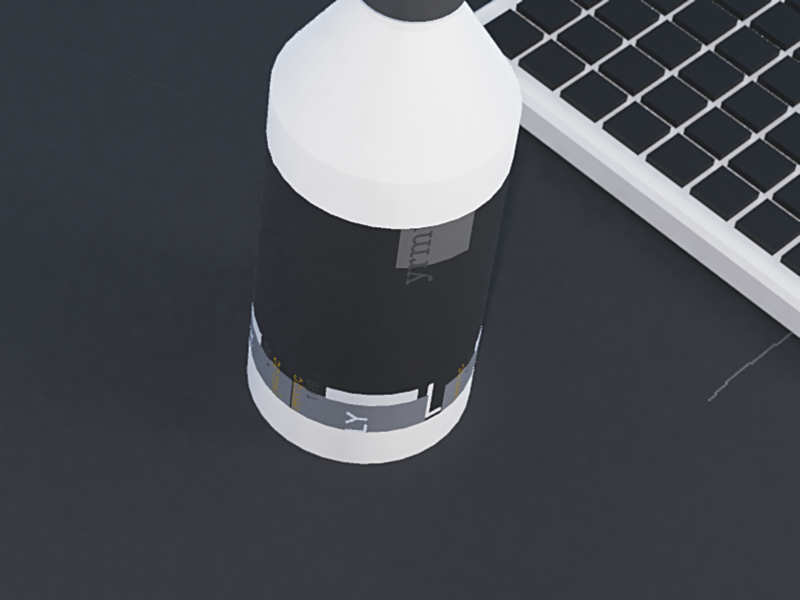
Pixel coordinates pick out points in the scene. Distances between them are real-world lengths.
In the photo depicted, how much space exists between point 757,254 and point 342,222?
18.1 cm

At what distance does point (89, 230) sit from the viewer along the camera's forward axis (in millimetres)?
811

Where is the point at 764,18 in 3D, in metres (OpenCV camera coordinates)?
(0.125, -0.096, 0.881)

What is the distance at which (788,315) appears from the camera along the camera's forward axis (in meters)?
0.81

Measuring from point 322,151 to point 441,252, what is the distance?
4.7 cm

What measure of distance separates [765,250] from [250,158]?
0.553ft

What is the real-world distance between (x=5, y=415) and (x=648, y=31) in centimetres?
26.1

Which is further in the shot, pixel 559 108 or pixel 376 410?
pixel 559 108

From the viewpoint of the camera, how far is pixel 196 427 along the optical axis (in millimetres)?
765

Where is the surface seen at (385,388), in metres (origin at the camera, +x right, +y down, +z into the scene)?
(-0.004, 0.025, 0.735)

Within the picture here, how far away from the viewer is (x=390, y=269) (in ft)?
2.28

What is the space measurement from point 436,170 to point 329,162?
0.03 meters

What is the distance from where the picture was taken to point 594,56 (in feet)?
2.82

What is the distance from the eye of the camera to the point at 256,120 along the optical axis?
850 mm

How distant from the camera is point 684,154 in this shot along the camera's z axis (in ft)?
2.74

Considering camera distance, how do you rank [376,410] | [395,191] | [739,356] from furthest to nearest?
[739,356], [376,410], [395,191]

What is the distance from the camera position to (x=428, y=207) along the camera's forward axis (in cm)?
67.9

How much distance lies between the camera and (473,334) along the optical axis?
74.4 cm

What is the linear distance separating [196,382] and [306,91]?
5.25 inches

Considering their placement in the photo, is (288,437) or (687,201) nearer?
(288,437)

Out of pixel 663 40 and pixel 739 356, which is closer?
pixel 739 356

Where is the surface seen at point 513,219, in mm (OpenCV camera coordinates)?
(37, -26, 832)

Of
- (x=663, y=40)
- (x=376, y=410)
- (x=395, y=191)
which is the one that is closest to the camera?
(x=395, y=191)
